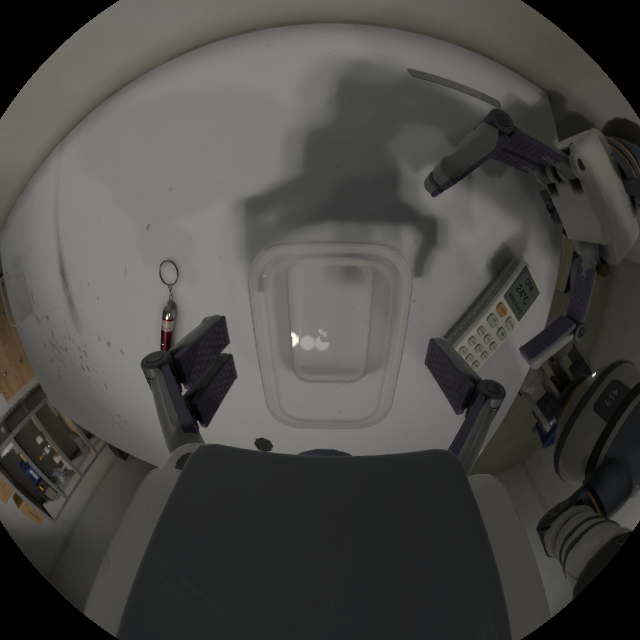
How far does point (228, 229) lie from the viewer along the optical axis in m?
0.172

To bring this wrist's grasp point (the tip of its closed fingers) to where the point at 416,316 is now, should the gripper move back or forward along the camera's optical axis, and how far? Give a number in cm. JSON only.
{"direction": "forward", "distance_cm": 6.4}

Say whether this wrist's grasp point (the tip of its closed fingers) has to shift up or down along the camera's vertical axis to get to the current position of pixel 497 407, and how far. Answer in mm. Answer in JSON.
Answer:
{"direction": "down", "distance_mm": 20}

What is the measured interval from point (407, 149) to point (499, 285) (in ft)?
0.481

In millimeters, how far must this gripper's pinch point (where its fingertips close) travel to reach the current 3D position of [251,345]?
110

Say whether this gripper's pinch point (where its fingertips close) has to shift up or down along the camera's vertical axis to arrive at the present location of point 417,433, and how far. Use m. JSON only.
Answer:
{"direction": "down", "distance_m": 0.133}

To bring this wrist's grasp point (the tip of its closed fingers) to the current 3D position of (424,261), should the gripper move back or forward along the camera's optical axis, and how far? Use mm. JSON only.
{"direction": "forward", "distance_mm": 44}

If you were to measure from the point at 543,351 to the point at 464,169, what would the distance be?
0.126m

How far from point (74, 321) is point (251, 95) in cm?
41.8

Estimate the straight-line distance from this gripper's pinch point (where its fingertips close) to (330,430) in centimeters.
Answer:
17.3

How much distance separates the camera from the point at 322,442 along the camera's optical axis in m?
0.269

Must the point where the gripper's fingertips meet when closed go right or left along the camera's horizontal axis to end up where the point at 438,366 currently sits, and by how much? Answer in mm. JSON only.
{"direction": "right", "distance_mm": 60}

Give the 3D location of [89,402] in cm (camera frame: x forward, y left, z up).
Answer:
(30.9, 53.9, -19.3)

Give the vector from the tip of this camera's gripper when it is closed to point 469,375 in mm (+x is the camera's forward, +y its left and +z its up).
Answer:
(-43, -64, -8)

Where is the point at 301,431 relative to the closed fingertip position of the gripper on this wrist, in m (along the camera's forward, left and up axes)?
(0.130, 0.028, -0.121)

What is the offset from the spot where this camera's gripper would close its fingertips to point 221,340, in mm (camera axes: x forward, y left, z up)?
(-12, 61, 7)

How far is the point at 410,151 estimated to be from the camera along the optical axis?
139 mm

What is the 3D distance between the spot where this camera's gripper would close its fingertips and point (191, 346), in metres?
0.075

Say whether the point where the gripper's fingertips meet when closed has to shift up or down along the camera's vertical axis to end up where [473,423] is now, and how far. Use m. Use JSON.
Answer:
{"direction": "down", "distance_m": 0.019}

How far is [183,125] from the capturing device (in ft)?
0.425
